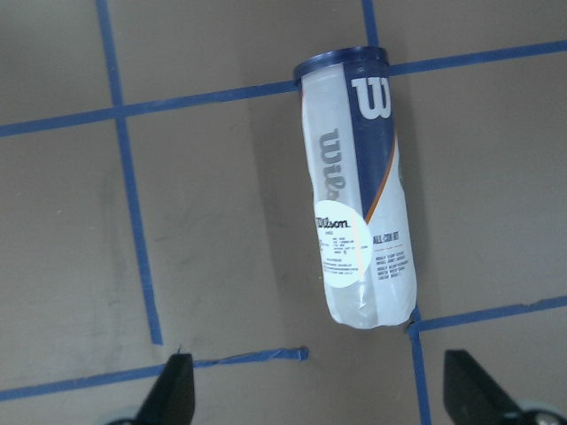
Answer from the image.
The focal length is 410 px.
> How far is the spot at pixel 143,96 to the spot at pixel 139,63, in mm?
30 mm
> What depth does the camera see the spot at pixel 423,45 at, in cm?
37.4 cm
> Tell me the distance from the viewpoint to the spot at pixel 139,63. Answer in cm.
36.7 cm
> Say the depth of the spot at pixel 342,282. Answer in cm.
32.1 cm
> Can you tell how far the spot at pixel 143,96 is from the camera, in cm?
36.8 cm
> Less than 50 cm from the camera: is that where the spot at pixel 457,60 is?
yes
